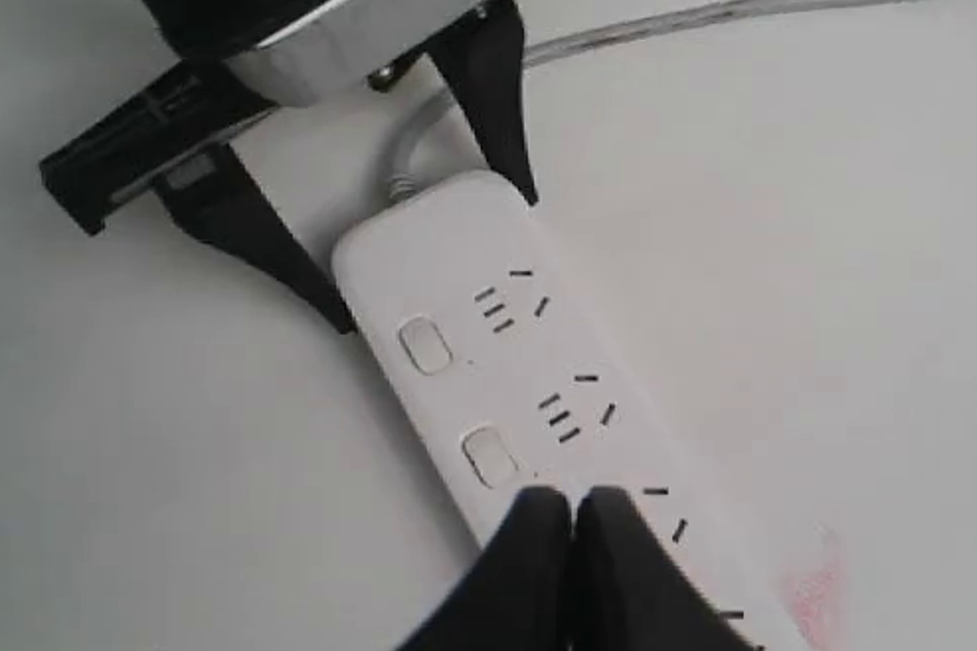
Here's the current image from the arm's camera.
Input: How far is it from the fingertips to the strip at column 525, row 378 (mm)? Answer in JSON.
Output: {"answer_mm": 190}
